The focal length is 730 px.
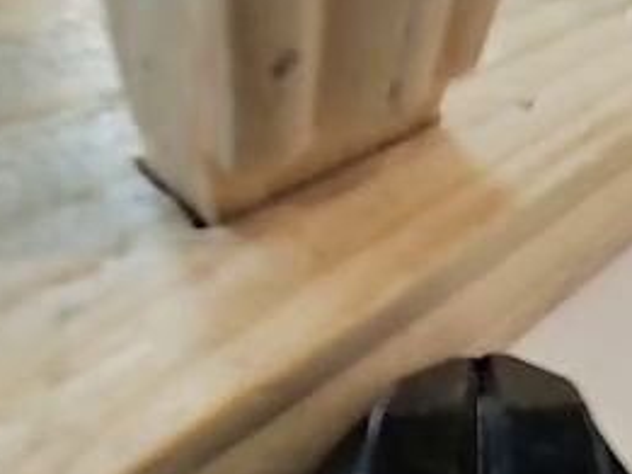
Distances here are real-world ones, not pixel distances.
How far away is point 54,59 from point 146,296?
0.044 metres

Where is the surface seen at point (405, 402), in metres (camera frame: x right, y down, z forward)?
(0.009, 0.017, 0.076)

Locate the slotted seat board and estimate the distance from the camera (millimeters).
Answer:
(156, 344), 72 millimeters

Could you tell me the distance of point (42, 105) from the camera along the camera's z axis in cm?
9.9

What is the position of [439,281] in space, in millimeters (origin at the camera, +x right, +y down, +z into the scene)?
(14, 5, 83)

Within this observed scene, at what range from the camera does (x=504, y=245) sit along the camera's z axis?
0.091 m

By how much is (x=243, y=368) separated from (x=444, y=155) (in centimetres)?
4.2

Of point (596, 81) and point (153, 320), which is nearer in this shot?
point (153, 320)

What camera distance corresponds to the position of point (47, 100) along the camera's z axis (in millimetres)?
100

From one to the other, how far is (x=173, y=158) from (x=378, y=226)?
23 millimetres

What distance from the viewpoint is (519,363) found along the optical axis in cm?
8.2

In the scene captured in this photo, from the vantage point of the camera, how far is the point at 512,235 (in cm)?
9.1

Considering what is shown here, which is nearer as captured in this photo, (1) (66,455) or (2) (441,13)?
(1) (66,455)

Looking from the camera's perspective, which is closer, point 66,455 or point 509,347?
point 66,455

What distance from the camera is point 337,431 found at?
0.081m

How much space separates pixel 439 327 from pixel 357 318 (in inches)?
0.62

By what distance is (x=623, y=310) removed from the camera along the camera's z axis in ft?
0.370

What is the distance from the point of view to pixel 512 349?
10.6cm
